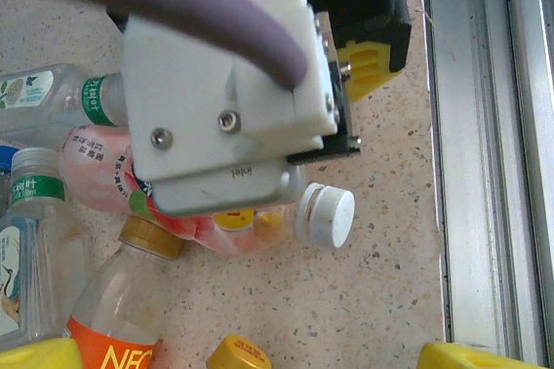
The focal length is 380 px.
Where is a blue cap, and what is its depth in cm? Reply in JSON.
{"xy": [0, 161], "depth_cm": 33.6}
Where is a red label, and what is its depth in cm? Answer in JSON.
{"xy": [115, 364], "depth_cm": 22.2}
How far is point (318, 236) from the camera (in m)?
0.182
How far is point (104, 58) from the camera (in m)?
0.361
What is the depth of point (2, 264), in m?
0.271
